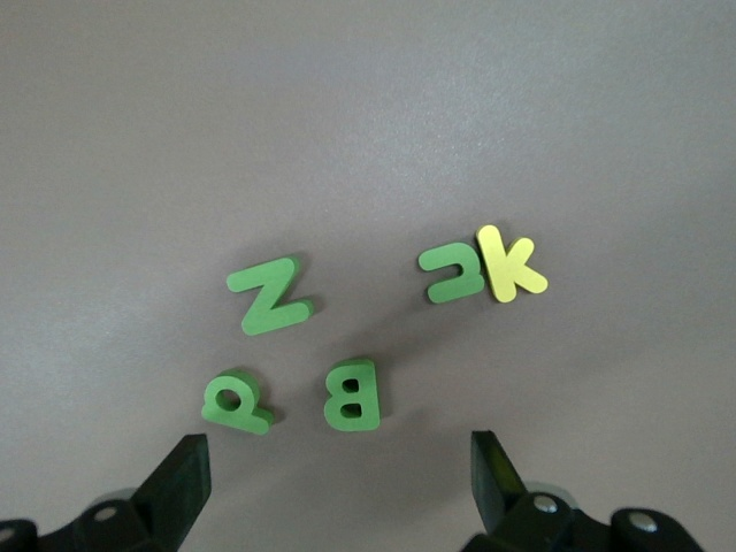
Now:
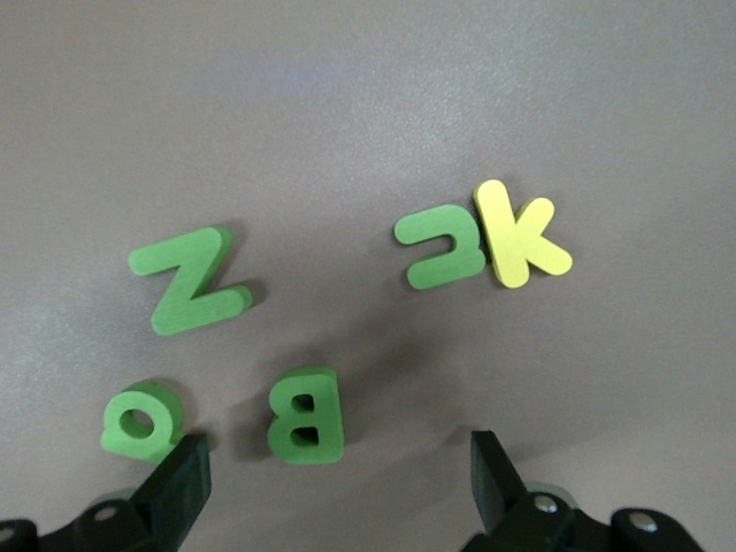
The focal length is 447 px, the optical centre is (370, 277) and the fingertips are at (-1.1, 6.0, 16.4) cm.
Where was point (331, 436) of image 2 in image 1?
[371, 410]
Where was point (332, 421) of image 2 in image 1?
[372, 399]
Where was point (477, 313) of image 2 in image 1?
[479, 320]
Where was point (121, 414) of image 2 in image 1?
[216, 393]
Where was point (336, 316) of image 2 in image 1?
[375, 322]
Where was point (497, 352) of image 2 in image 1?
[494, 350]
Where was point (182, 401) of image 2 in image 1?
[260, 384]
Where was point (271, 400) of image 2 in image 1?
[327, 383]
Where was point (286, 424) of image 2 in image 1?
[338, 401]
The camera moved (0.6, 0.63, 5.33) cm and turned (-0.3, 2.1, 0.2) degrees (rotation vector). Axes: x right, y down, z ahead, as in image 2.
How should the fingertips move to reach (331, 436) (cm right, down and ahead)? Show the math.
In image 1: (371, 410)
Lens distortion: small
Without the rotation = (371, 410) rotated by (0.3, -2.1, -0.2) degrees = (355, 408)
Parallax in y = 408 - 436 = -28 px
Pixels from centre = 408 - 277 = 131 px
Depth = (focal length · move down - pixels from centre · move ahead) / parallax = (447 · 0.63 - 131 · 5.33) / (-28) = (281.61 - 698.23) / (-28) = -416.62 / (-28) = 14.9 cm
Right of the camera = (x - centre x) · depth / focal length = (331 - 370) · 14.9 / 447 = -1.3 cm
Down from the camera = (y - centre y) · depth / focal length = (436 - 277) · 14.9 / 447 = 5.3 cm
Offset = (right, down, depth) - fingertips = (-1.3, 5.3, 14.9) - (-1.1, 6.0, 16.4) = (-0.2, -0.7, -1.5) cm
If I closed now, would that point be between the fingertips? yes
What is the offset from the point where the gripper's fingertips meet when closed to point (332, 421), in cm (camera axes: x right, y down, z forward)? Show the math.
In image 1: (372, 399)
Lens distortion: small
Without the rotation = (372, 399) rotated by (0.3, -2.1, -0.2) degrees = (356, 397)
Parallax in x = 356 - 332 = 24 px
Pixels from centre = 356 - 370 = -14 px
Depth = (focal length · move right - pixels from centre · move ahead) / parallax = (447 · 0.6 - (-14) · 5.33) / 24 = (268.2 - (-74.62)) / 24 = 342.82 / 24 = 14.3 cm
Right of the camera = (x - centre x) · depth / focal length = (332 - 370) · 14.3 / 447 = -1.2 cm
Down from the camera = (y - centre y) · depth / focal length = (421 - 277) · 14.3 / 447 = 4.6 cm
Offset = (right, down, depth) - fingertips = (-1.2, 4.6, 14.3) - (-1.1, 6.0, 16.4) = (-0.1, -1.4, -2.1) cm
If I closed now, would that point be between the fingertips? maybe
